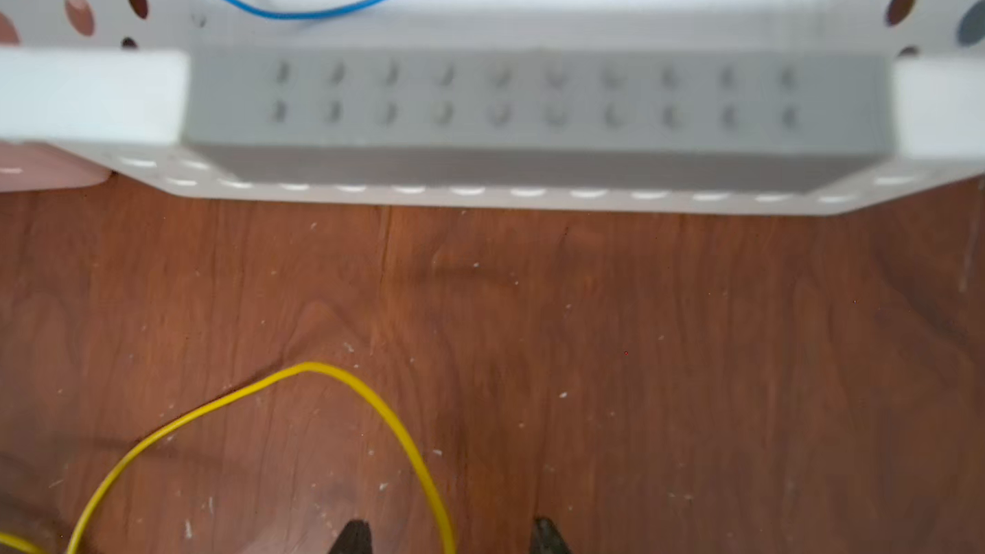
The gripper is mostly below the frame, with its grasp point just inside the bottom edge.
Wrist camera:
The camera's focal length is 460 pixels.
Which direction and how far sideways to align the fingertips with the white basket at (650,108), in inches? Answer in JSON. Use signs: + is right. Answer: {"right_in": 0.9}
